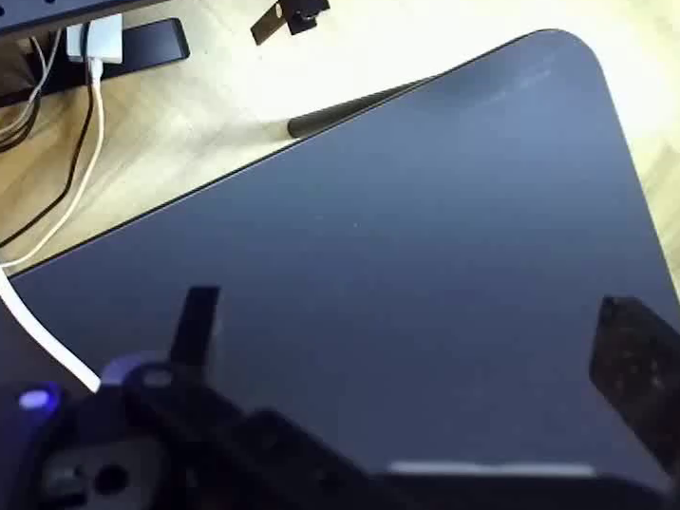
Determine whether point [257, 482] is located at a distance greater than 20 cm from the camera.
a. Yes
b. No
b
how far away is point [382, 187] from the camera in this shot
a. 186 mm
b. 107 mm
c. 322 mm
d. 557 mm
d
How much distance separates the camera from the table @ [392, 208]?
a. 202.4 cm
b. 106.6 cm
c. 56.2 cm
c
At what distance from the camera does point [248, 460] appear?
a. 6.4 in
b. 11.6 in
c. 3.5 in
c
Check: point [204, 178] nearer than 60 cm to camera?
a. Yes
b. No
b
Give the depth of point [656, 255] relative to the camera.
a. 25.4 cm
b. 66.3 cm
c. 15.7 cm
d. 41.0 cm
b
